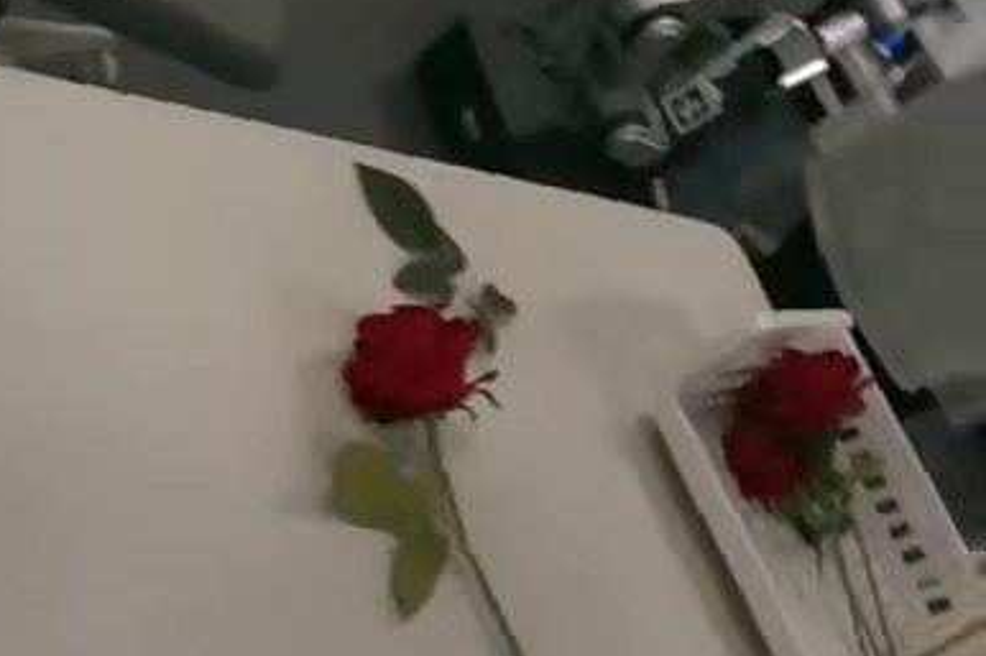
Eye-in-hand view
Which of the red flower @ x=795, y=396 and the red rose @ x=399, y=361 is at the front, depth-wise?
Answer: red rose
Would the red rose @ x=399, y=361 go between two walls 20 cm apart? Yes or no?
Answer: Yes.
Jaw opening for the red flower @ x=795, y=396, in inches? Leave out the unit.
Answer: 2.9
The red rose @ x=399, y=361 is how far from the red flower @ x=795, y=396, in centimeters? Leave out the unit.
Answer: 43.3
